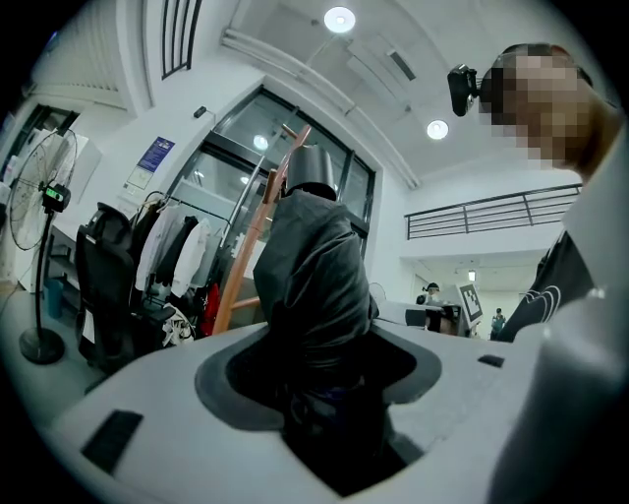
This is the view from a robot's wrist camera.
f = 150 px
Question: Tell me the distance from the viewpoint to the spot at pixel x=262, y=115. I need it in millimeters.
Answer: 2084 millimeters.

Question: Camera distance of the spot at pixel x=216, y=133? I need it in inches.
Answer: 59.6 inches.

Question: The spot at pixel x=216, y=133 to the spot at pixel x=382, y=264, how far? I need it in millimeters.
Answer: 3782 millimeters.

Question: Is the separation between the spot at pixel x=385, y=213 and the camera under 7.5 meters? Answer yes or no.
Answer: Yes.

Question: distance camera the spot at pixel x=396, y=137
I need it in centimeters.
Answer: 307.6 centimeters.

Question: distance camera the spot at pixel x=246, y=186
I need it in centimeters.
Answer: 179.3 centimeters.

